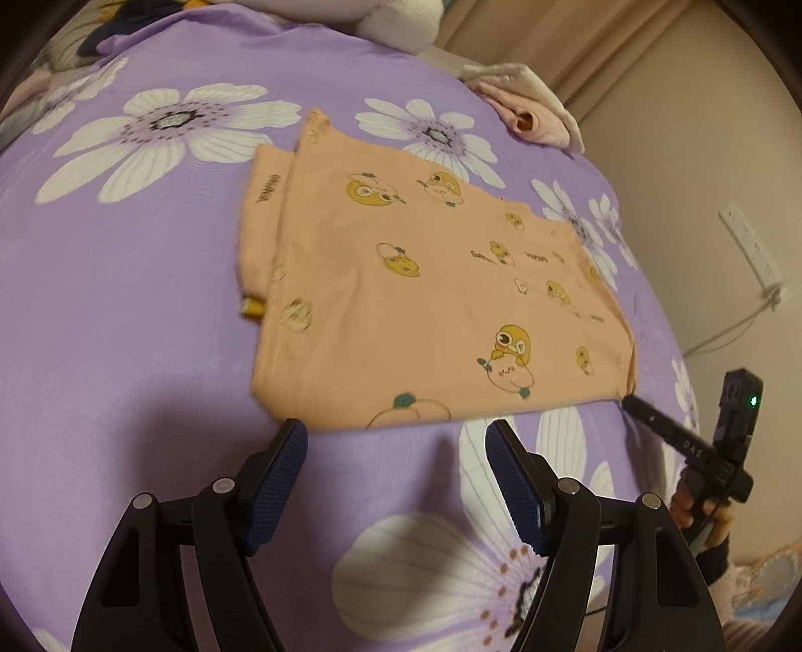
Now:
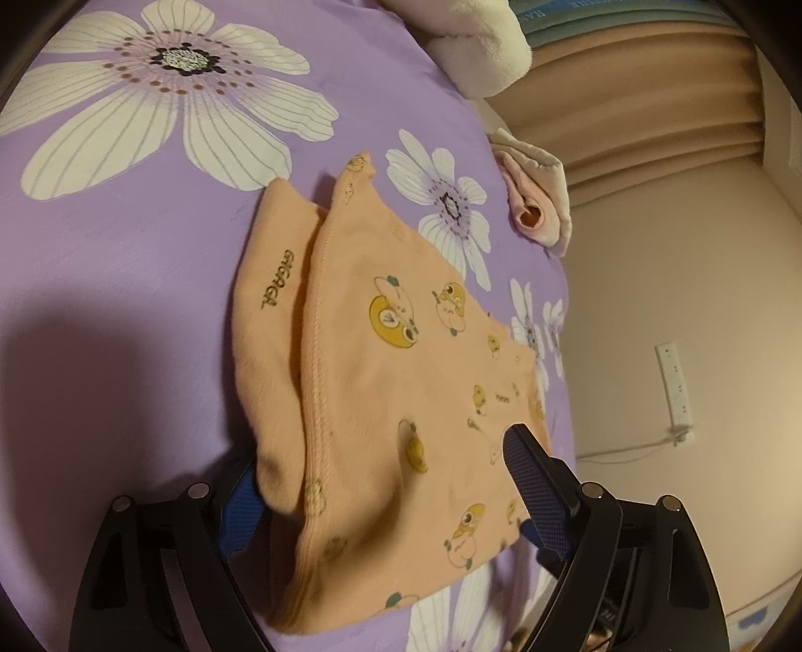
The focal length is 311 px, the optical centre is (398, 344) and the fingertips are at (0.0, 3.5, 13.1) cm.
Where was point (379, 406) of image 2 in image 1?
[354, 234]
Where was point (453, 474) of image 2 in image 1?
[468, 295]
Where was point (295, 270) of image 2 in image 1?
[282, 182]
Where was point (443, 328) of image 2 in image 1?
[437, 202]
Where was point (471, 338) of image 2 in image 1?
[479, 211]
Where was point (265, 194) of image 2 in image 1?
[253, 156]
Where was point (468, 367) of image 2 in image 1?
[477, 228]
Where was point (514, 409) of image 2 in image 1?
[558, 270]
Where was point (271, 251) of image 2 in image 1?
[261, 178]
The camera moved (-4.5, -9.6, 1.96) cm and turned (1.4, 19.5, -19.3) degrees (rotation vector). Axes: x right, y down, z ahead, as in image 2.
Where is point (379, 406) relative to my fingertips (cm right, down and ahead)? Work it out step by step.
Match in image 1: (354, 234)
Lens distortion: small
With the camera's turn undone = (354, 234) rotated by (-1.4, -19.5, 19.3) degrees = (282, 205)
Parallax in y = 205 - 406 = -201 px
Pixels from centre = 205 - 344 = -139 px
Depth = (focal length * move down - pixels from centre * move ahead) / parallax = (311 * (-9.6) - (-139) * 1.96) / (-201) = (-2985.6 - (-272.44)) / (-201) = -2713.16 / (-201) = 13.5 cm
Right of the camera = (x - centre x) * depth / focal length = (379 - 398) * 13.5 / 311 = -0.8 cm
Down from the camera = (y - centre y) * depth / focal length = (406 - 344) * 13.5 / 311 = 2.7 cm
Offset = (right, down, depth) - fingertips = (-0.8, 2.7, 13.5) - (0.0, 3.5, 13.1) = (-0.8, -0.8, 0.4) cm
Would closing now pinch that exact spot? maybe
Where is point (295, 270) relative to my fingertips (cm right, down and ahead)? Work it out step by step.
Match in image 1: (282, 182)
Lens distortion: too large to triangulate
Depth ~ 12.2 cm
Right of the camera ~ -4.3 cm
Down from the camera ~ -3.1 cm
Offset = (right, down, depth) - fingertips = (-4.3, -3.1, 12.2) - (0.0, 3.5, 13.1) = (-4.3, -6.6, -0.9) cm
Would closing now pinch that exact spot? no
